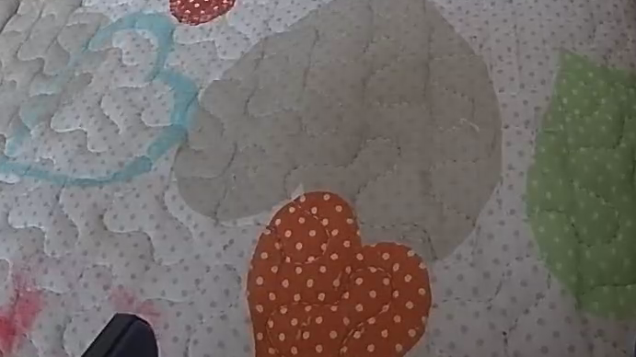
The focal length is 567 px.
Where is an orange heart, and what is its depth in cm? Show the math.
Pixel: (337, 289)
Endpoints: (248, 299), (429, 280)
Size in pixels = √((429 - 248)² + (299 - 280)²) = 182 px
Physical size ≈ 5.3 cm
Depth = focal length · physical size / size in pixels = 567 · 5.3 / 182 = 16.5 cm
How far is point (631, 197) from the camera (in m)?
0.17
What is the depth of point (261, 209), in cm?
17.6
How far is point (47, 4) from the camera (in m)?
0.26
